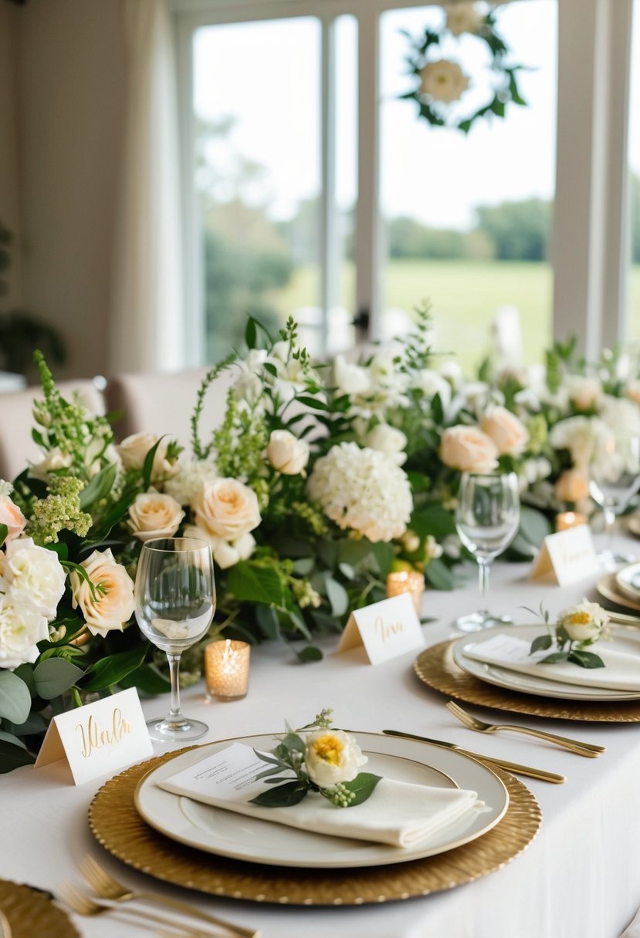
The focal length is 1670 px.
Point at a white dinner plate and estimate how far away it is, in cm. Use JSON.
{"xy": [309, 842], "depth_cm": 124.2}
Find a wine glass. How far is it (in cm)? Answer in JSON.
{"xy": [174, 616], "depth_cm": 143.5}
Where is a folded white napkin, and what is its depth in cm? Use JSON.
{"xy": [318, 813], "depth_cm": 126.5}
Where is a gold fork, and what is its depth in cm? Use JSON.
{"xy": [526, 729], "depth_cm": 151.6}
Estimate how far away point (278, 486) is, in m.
1.869
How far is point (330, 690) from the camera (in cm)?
166.9
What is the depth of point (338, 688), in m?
1.674
